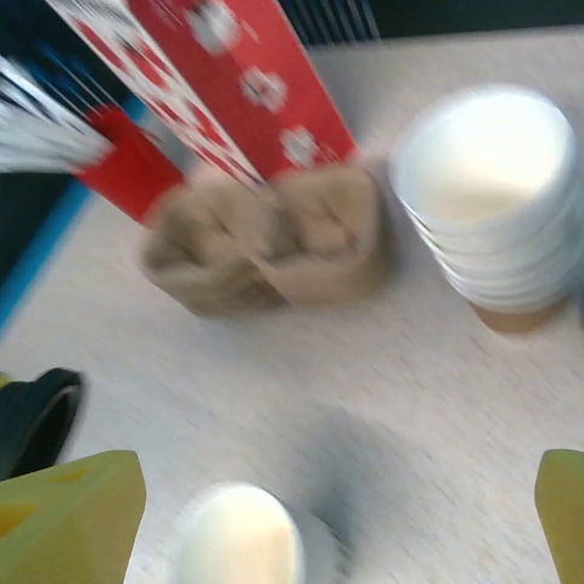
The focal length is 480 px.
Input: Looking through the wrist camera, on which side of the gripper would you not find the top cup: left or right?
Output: Left.
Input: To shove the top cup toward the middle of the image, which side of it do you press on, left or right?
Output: Right.
